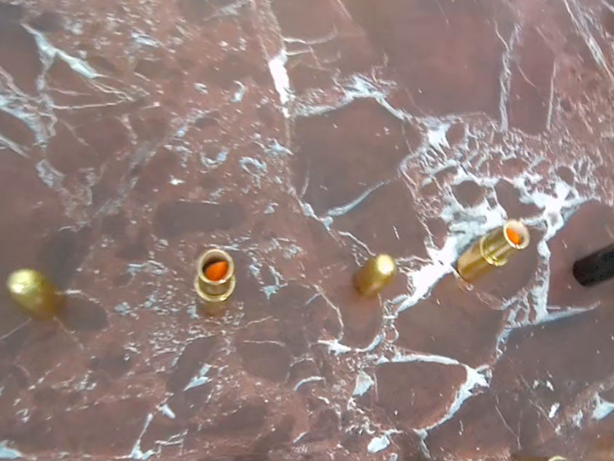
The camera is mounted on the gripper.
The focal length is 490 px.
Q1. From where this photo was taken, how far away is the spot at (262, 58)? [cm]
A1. About 35.2cm.

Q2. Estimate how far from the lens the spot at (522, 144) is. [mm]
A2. Roughly 372mm.

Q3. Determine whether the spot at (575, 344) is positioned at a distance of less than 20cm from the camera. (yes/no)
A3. No.

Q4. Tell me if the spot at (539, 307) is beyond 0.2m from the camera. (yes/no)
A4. Yes.

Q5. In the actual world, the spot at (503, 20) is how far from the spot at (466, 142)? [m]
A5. Roughly 0.130m.

